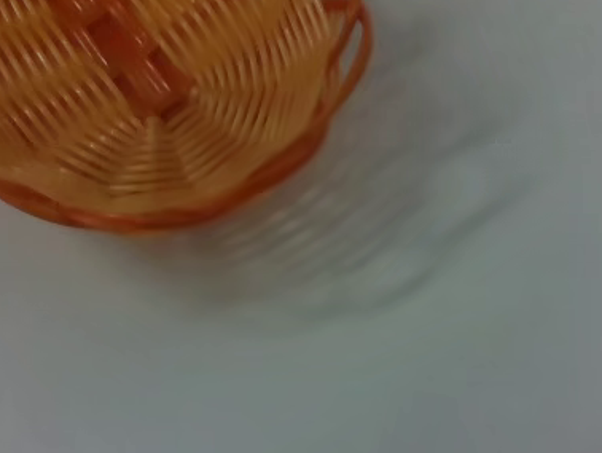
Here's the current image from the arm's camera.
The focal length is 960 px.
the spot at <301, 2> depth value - 26.0 centimeters
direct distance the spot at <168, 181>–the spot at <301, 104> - 4.2 centimeters
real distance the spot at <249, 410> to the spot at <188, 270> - 4.3 centimeters
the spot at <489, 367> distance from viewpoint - 23.9 centimeters
